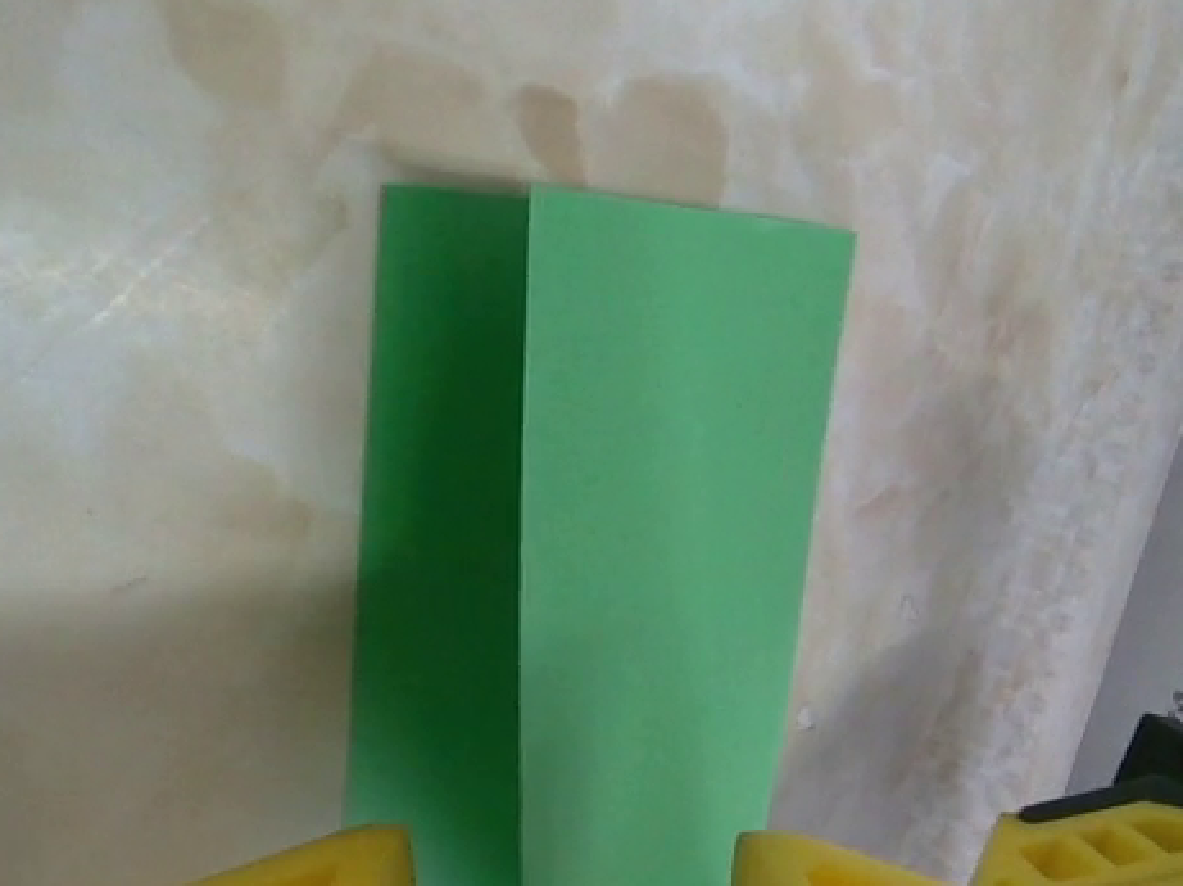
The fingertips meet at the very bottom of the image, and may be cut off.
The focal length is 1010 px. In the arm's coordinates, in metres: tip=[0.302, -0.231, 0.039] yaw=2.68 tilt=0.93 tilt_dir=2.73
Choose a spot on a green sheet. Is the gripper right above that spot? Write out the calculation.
Green sheet: at (601, 371)
Going straight down, the gripper lands at: (456, 813)
Offset right in the picture ~ 0.018 m
Offset up in the picture ~ 0.043 m
Picture right, in the arm's axes = (cos(yaw), sin(yaw)) = (cos(2.68), sin(2.68)) = (-0.895, 0.445)
Picture up, in the arm's axes = (-sin(yaw), cos(yaw)) = (-0.445, -0.895)
Move = offset right * picture right + offset up * picture up = 0.018 * (-0.895, 0.445) + 0.043 * (-0.445, -0.895) = (-0.035, -0.030) m
New position = tip + move = (0.302, -0.231) + (-0.035, -0.030) = (0.267, -0.261) m
Distance to move = sqrt((-0.035)**2 + (-0.030)**2) = 0.046 m
Lined up (within 0.02 m)? 0.046 >= 0.02, so no
